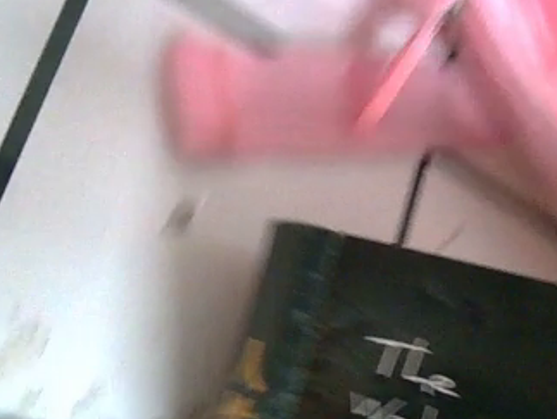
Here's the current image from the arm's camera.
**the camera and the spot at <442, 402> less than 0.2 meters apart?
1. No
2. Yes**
2. Yes

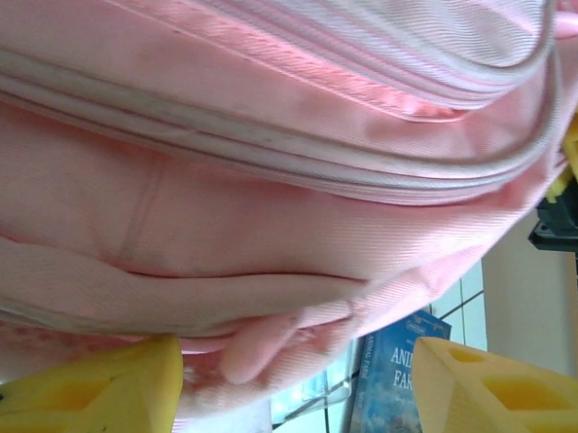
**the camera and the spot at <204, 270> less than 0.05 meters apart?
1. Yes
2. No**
2. No

